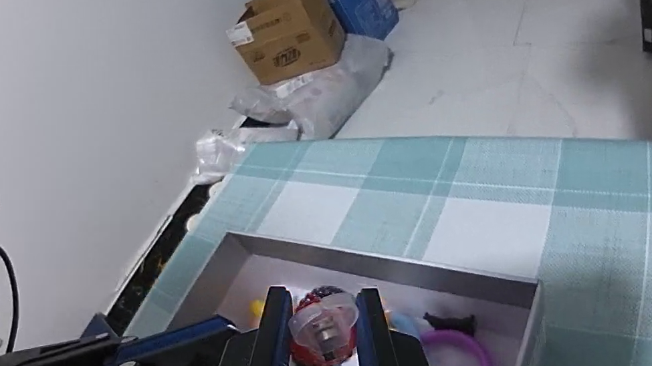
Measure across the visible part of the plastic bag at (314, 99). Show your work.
Physical size ~ 39.7 cm
Opposite edges: (268, 123), (388, 61)
Apparent size = sqrt((388 - 268)**2 + (123 - 61)**2) = 135 px
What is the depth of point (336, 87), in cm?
106.9
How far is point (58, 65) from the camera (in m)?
0.80
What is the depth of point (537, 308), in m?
0.13
